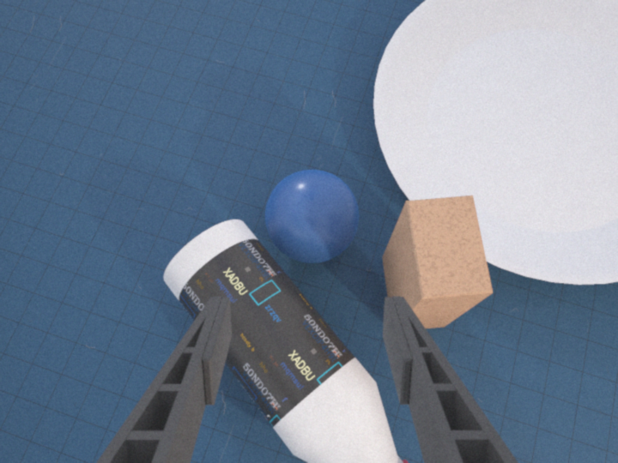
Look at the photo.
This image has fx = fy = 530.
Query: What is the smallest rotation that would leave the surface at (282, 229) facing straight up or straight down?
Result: 52 deg
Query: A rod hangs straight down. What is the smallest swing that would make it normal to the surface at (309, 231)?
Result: 37 deg
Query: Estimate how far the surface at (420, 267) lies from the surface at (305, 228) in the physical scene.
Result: 7.6 cm
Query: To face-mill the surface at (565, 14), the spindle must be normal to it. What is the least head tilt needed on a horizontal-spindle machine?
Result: 62 deg
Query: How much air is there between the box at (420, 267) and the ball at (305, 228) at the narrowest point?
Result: 2.0 cm
